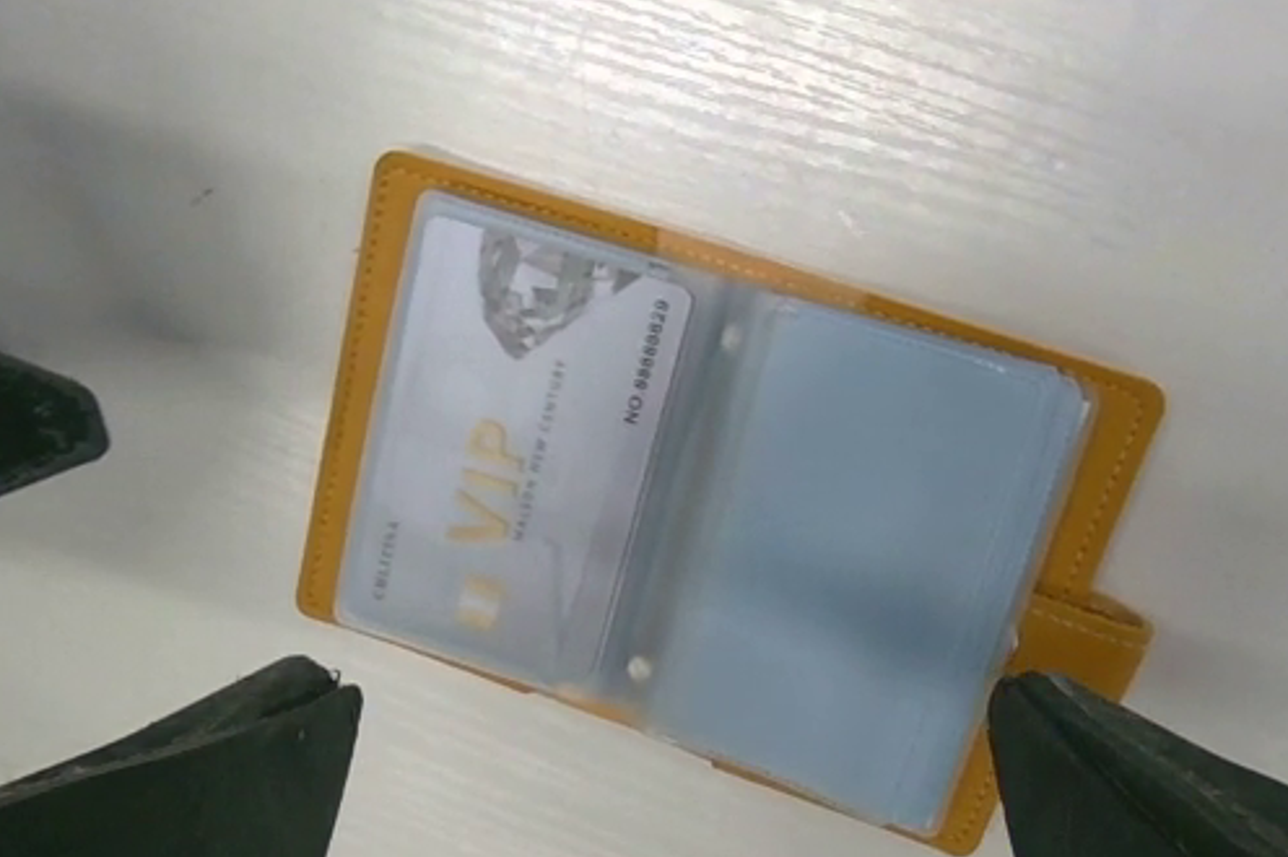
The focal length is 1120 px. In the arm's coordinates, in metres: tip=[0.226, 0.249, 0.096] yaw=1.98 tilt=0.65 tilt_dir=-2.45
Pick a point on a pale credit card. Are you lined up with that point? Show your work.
Pale credit card: at (544, 318)
Where the gripper would land if it went straight down: (753, 542)
Error right in the picture ≈ -0.042 m
Error up in the picture ≈ 0.043 m
Picture right, in the arm's axes = (cos(yaw), sin(yaw)) = (cos(1.98), sin(1.98)) = (-0.398, 0.917)
Picture up, in the arm's axes = (-sin(yaw), cos(yaw)) = (-0.917, -0.398)
Move = error right × picture right + error up × picture up = -0.042 × (-0.398, 0.917) + 0.043 × (-0.917, -0.398) = (-0.023, -0.056) m
New position = tip + move = (0.226, 0.249) + (-0.023, -0.056) = (0.203, 0.193) m
Distance to move = √((-0.023)² + (-0.056)²) = 0.061 m
Lined up (within 0.02 m)? 0.061 ≥ 0.02, so no
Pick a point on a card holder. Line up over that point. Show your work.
Card holder: at (720, 494)
Where the gripper would land if it went straight down: (753, 542)
Error right in the picture ≈ -0.007 m
Error up in the picture ≈ 0.009 m
Picture right, in the arm's axes = (cos(yaw), sin(yaw)) = (cos(1.98), sin(1.98)) = (-0.398, 0.917)
Picture up, in the arm's axes = (-sin(yaw), cos(yaw)) = (-0.917, -0.398)
Move = error right × picture right + error up × picture up = -0.007 × (-0.398, 0.917) + 0.009 × (-0.917, -0.398) = (-0.005, -0.010) m
New position = tip + move = (0.226, 0.249) + (-0.005, -0.010) = (0.221, 0.239) m
Distance to move = √((-0.005)² + (-0.010)²) = 0.011 m
Lined up already (within 0.02 m)? 0.011 < 0.02, so yes
